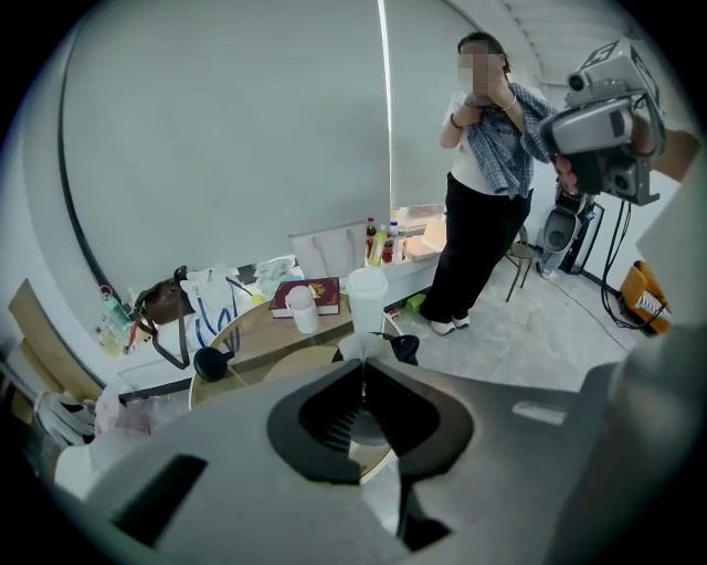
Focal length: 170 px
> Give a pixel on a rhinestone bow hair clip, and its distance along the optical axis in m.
This image doesn't seem to have a rhinestone bow hair clip in it.
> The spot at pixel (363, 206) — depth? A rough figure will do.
0.86 m
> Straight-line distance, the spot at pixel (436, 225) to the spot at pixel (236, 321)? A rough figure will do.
1.30 m
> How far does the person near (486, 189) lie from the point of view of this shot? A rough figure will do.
0.48 m
